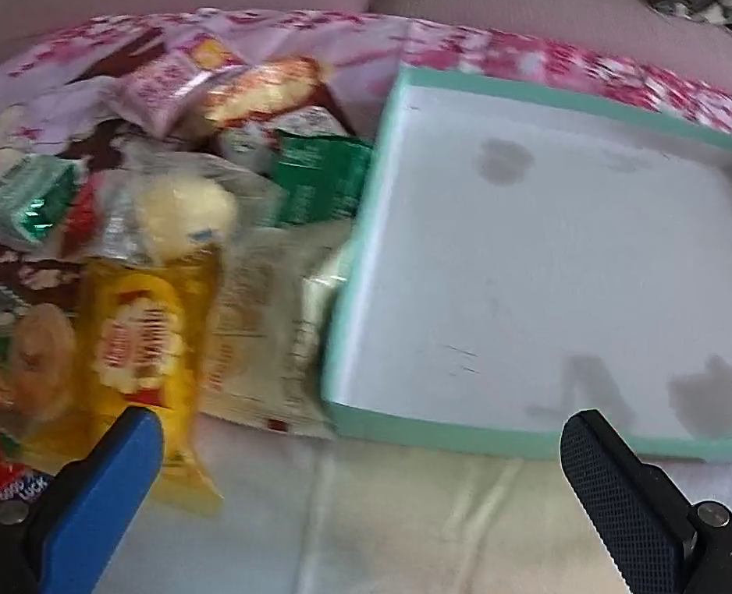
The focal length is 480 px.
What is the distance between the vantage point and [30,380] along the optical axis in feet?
0.518

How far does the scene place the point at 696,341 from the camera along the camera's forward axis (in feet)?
0.644

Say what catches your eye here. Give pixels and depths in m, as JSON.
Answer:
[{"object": "yellow packet", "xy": [143, 337], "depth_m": 0.158}]

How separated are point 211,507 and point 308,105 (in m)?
0.219

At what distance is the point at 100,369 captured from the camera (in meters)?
0.150

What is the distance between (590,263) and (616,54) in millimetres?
308

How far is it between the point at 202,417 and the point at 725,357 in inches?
9.69

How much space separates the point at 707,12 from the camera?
429mm

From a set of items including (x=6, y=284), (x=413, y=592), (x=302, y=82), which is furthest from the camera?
(x=302, y=82)

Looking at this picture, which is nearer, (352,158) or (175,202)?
(175,202)

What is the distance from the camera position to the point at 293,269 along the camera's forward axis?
0.185 m

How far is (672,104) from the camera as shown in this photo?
1.088 feet

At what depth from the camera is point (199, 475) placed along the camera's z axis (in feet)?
0.486

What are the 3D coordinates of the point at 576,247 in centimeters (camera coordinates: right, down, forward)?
(10.9, -2.5, 23.2)

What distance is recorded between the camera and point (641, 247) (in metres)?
0.232

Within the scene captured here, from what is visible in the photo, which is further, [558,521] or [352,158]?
[352,158]

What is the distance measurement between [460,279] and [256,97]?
15.9 centimetres

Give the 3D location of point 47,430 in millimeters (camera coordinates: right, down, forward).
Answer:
(-120, 52, 148)
